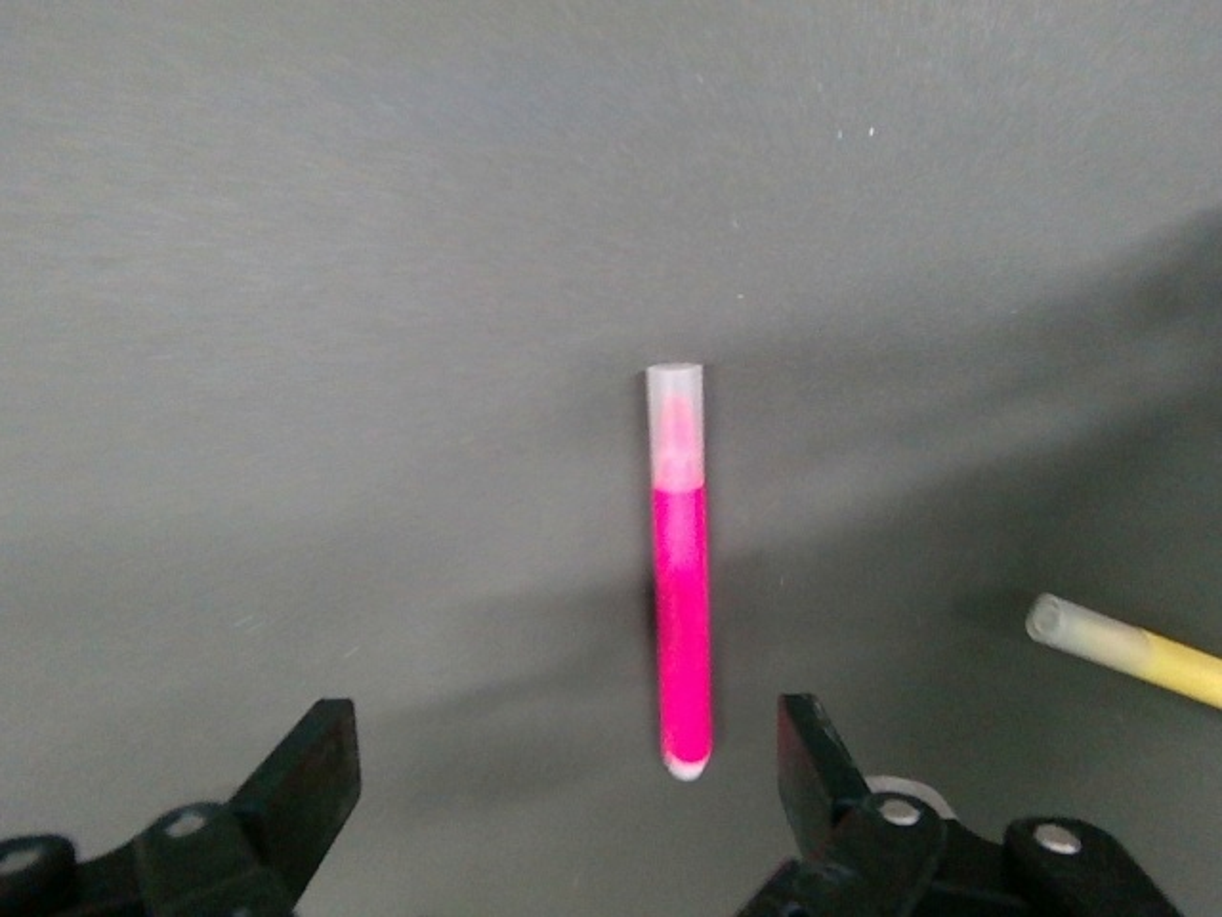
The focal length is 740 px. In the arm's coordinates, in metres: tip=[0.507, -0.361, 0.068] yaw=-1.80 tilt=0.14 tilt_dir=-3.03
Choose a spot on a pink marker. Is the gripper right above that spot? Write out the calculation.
Pink marker: pixel (676, 386)
Spot straight below the gripper: (573, 608)
Offset right in the image ≈ 0.032 m
Offset up in the image ≈ 0.072 m
Image right, in the arm's axes = (cos(yaw), sin(yaw)) = (cos(-1.80), sin(-1.80)) = (-0.227, -0.974)
Image up, in the arm's axes = (-sin(yaw), cos(yaw)) = (0.974, -0.227)
Move = offset right × image right + offset up × image up = 0.032 × (-0.227, -0.974) + 0.072 × (0.974, -0.227) = (0.063, -0.048) m
New position = tip + move = (0.507, -0.361) + (0.063, -0.048) = (0.570, -0.409) m
Length of the move = √(0.063² + (-0.048)²) = 0.079 m
Lined up (within 0.02 m)? 0.079 ≥ 0.02, so no
